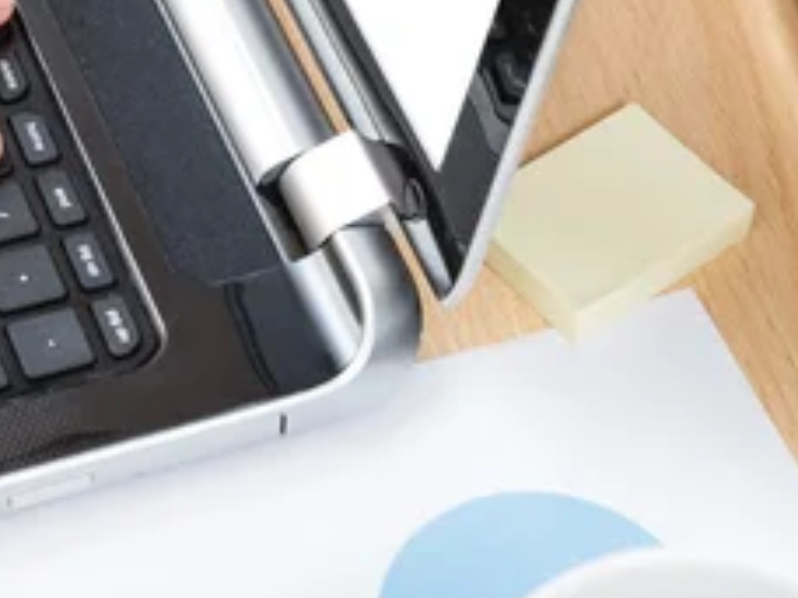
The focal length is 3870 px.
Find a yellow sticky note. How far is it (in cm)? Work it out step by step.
Location: (614, 222)
Opposite edges: (498, 271), (719, 176)
Size in the image = √((719 − 498)² + (271 − 176)²) = 241 px
True size ≈ 5.3 cm
Depth = focal length × true size / size in the image = 3870 × 5.3 / 241 = 85.1 cm
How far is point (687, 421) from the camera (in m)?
0.831
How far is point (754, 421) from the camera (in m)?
0.830
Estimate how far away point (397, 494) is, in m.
0.821
